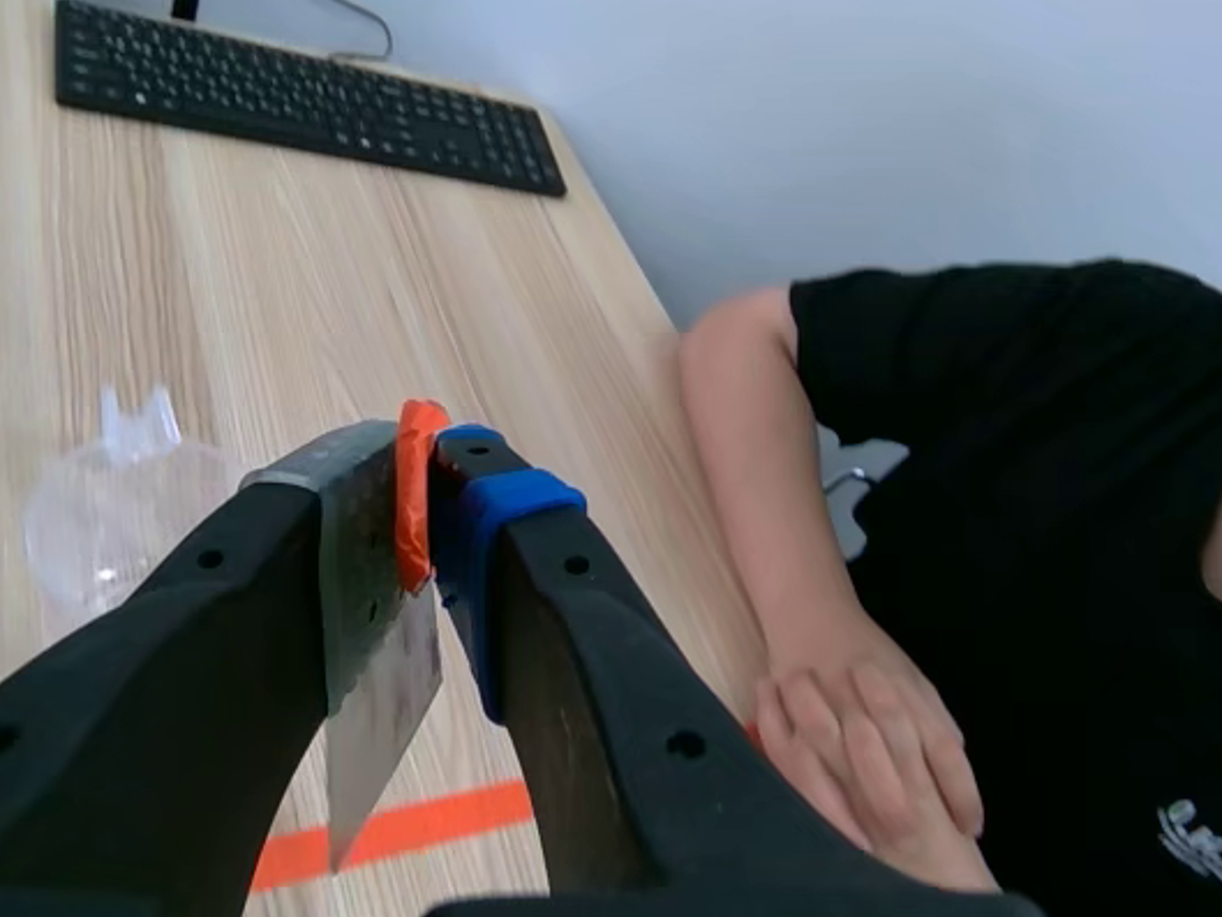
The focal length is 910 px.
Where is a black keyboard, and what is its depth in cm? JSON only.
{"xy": [128, 63], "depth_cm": 65.3}
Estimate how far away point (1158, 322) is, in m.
0.51
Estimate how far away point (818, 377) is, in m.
0.64
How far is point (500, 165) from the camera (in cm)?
78.0
